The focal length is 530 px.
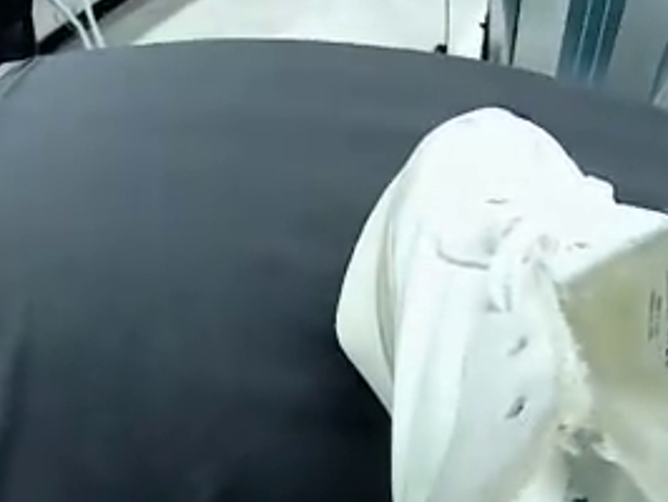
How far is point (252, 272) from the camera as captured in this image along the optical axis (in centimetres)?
32.1

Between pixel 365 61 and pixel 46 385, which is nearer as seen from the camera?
pixel 46 385

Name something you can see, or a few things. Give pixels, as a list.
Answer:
- shoe (598, 390)

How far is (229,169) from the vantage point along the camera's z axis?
0.396m

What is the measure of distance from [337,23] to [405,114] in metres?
2.210

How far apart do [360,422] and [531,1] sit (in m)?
0.706

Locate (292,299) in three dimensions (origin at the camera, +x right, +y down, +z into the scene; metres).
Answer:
(-0.024, 0.027, 0.302)

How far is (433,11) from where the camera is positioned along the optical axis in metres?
2.424

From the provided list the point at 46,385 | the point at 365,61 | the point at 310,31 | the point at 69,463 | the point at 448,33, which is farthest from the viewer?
the point at 310,31

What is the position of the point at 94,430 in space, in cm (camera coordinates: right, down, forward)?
(-13.8, 9.1, 26.4)

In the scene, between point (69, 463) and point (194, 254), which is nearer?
point (69, 463)

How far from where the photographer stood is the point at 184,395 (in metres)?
0.270

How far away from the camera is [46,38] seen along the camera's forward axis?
2873mm

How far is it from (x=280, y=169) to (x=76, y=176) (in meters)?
0.197

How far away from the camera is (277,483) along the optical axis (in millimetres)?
230

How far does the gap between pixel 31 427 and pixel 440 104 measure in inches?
14.88

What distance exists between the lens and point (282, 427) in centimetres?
24.9

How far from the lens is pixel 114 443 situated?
257 mm
